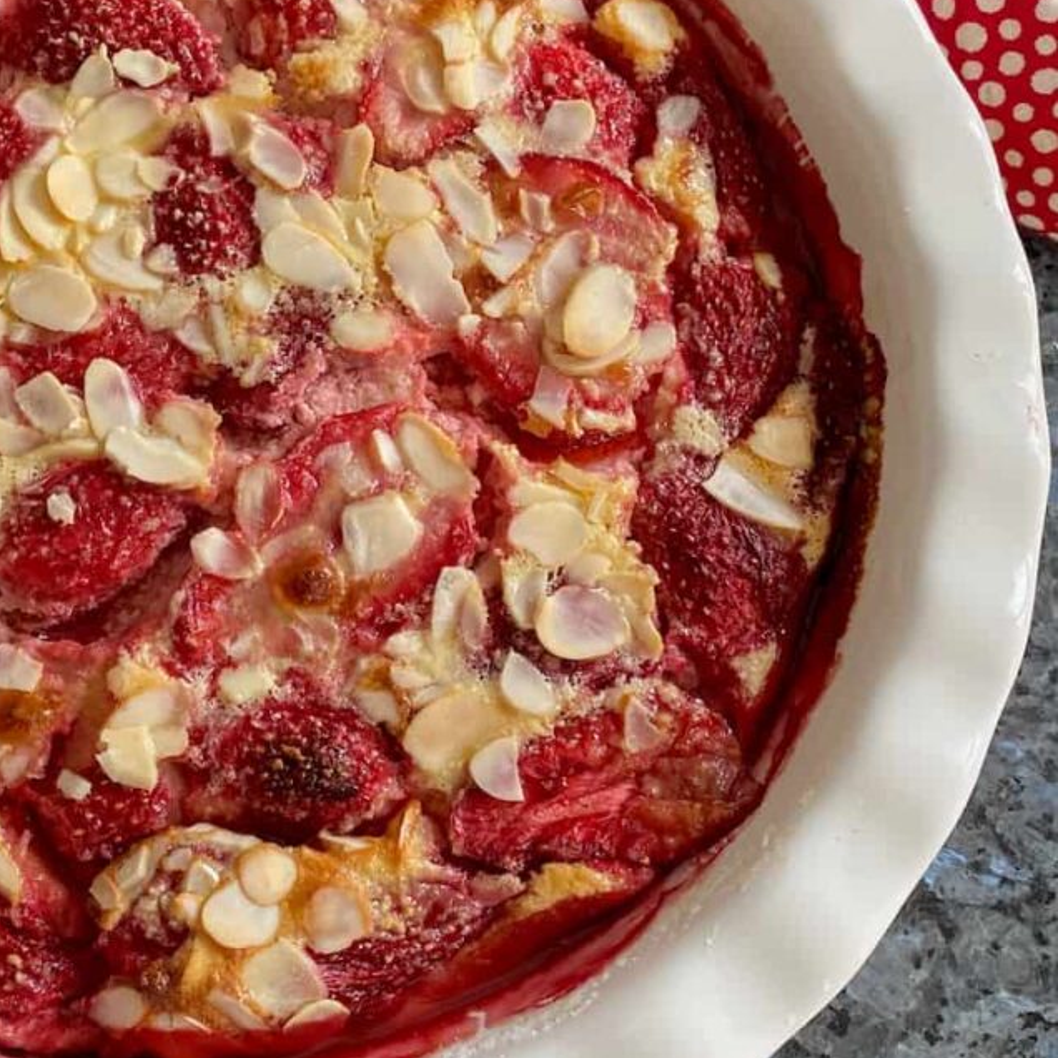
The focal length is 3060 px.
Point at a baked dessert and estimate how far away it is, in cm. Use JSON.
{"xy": [188, 423], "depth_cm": 52.0}
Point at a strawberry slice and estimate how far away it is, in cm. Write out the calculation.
Location: (613, 795)
Opposite edges: (451, 832), (739, 761)
Size in pixels = √((739 - 451)² + (832 - 761)²) = 297 px
Real size ≈ 5.1 cm
Distance = focal length · real size / size in pixels = 3060 · 5.1 / 297 = 52.5 cm
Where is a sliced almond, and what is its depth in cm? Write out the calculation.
Location: (752, 499)
Opposite edges: (711, 473), (804, 529)
Size in pixels = √((804 - 711)² + (529 - 473)²) = 109 px
Real size ≈ 1.9 cm
Distance = focal length · real size / size in pixels = 3060 · 1.9 / 109 = 53.3 cm
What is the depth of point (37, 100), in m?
0.529
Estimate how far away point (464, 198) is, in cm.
53.0
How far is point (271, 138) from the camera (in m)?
0.527
